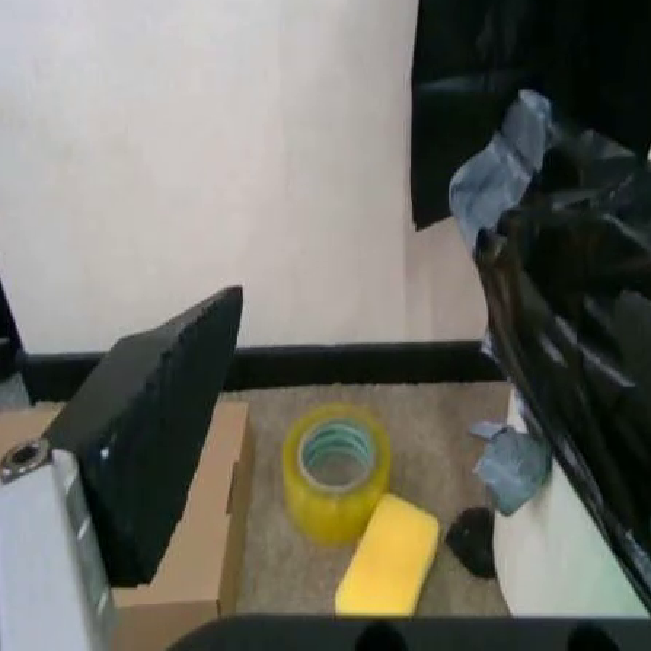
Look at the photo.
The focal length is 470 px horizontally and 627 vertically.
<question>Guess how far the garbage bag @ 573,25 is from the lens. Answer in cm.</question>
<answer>Looks like 47.1 centimetres.</answer>
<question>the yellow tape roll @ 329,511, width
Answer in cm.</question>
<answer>That'd be about 11.5 centimetres.</answer>
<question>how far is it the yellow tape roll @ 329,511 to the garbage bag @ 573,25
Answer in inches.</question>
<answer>Around 17.5 inches, point to point.</answer>
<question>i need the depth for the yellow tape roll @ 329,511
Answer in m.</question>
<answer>It's 0.489 metres away.</answer>
